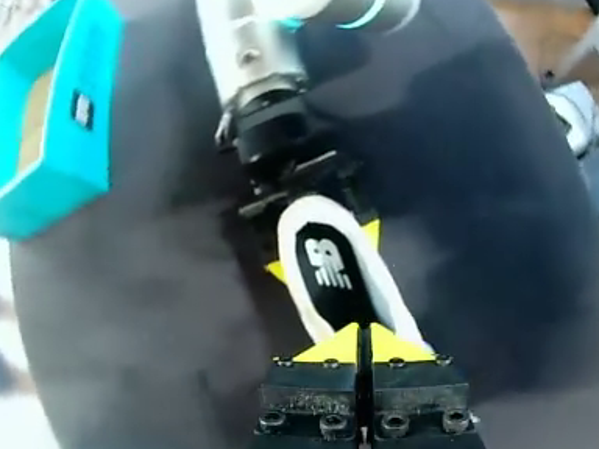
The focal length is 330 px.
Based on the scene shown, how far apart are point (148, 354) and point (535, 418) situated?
504mm

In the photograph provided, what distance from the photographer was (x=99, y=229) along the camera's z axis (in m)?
0.427

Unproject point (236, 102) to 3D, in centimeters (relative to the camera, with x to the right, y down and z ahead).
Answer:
(-6.7, -12.1, 31.4)

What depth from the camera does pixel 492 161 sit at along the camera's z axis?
0.349 metres

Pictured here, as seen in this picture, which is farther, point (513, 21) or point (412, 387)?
point (513, 21)

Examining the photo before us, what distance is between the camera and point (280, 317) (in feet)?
1.195

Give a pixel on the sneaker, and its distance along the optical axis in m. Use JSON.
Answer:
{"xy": [336, 284], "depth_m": 0.322}

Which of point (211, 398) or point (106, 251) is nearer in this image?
point (211, 398)

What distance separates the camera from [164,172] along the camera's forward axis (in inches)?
16.55

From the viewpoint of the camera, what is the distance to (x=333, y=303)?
0.316 metres

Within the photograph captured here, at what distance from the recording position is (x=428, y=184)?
35.9 cm

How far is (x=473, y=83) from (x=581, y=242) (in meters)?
0.262

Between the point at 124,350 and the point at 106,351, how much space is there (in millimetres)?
38

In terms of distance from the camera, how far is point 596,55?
0.691 metres

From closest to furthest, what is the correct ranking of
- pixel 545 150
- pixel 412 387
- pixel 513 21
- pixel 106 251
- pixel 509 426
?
pixel 412 387 < pixel 509 426 < pixel 545 150 < pixel 106 251 < pixel 513 21

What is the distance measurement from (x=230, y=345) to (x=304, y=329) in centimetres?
9.4

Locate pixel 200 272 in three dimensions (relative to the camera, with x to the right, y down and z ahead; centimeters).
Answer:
(-12.2, 5.8, 38.9)

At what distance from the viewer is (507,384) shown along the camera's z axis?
30.3 cm
